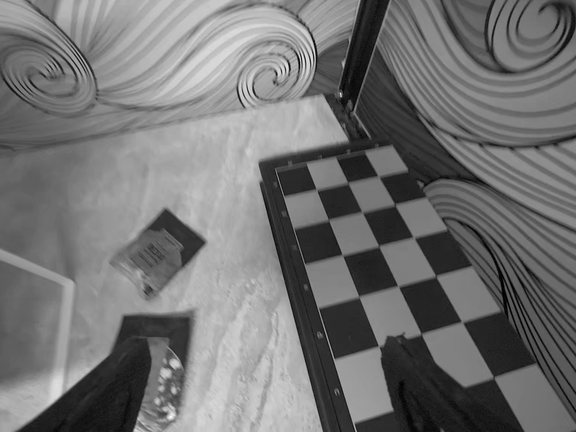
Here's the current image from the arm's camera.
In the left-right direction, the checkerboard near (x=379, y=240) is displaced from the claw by 126 mm to the right.
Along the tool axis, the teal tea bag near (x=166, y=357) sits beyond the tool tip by 90 mm.
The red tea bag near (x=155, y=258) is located 230 mm from the end effector's fingertips.
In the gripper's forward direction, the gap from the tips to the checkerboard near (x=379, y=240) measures 164 mm.
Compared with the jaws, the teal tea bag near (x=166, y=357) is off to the left.
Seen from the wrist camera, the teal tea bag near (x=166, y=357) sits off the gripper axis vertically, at 138 mm down.
